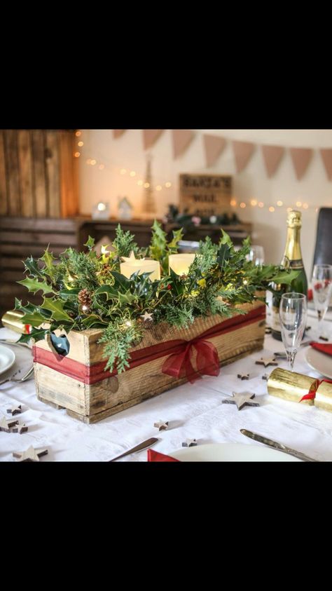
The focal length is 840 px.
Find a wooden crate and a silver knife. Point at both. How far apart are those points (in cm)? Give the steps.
Wooden crate: at (143, 373), depth ≈ 149.2 cm
Silver knife: at (277, 446), depth ≈ 133.3 cm
Difference in the image plane ≈ 24.1 cm
Depth difference = 149.2 - 133.3 = 15.9 cm
Total distance = sqrt(difference in the image plane^2 + depth difference^2) = sqrt(24.1^2 + 15.9^2) = 28.9 cm
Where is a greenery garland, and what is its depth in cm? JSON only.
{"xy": [139, 296], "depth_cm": 145.3}
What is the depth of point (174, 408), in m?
1.479
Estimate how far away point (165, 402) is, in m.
1.503
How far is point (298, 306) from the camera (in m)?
1.558
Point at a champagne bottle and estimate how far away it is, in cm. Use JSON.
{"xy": [293, 264], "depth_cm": 189.6}
